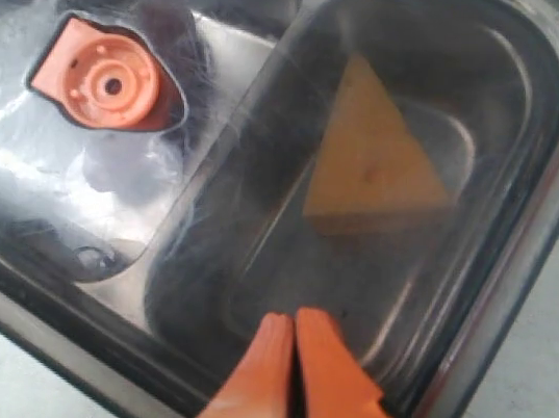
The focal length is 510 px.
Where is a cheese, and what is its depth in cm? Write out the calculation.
Pixel: (376, 182)
Edge pixels: (309, 188), (407, 127)
Size in pixels = √((407 − 309)² + (188 − 127)²) = 115 px
True size ≈ 4.1 cm
Distance = focal length × true size / size in pixels = 510 × 4.1 / 115 = 18.2 cm
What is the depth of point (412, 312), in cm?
18.9
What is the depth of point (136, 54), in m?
0.170
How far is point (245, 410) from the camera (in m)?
0.078
